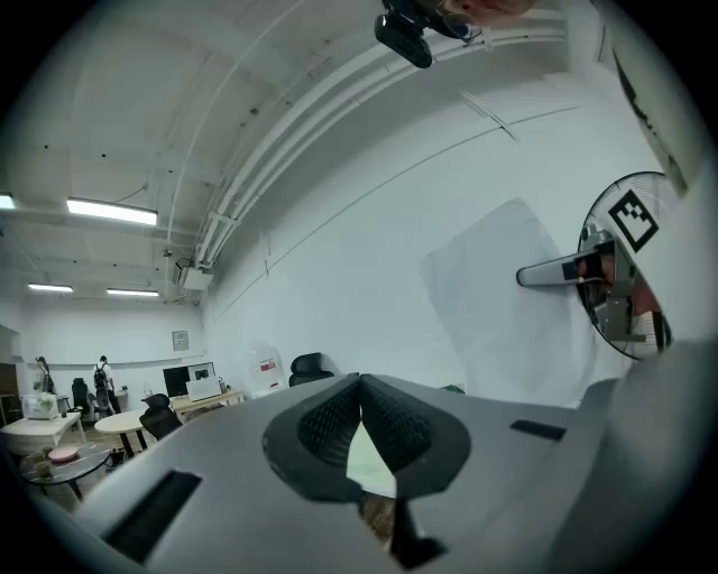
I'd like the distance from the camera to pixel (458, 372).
78.9 cm
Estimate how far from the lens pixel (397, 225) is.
102.5 cm
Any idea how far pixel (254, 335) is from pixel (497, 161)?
294.9 cm
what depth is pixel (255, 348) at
156.7 cm
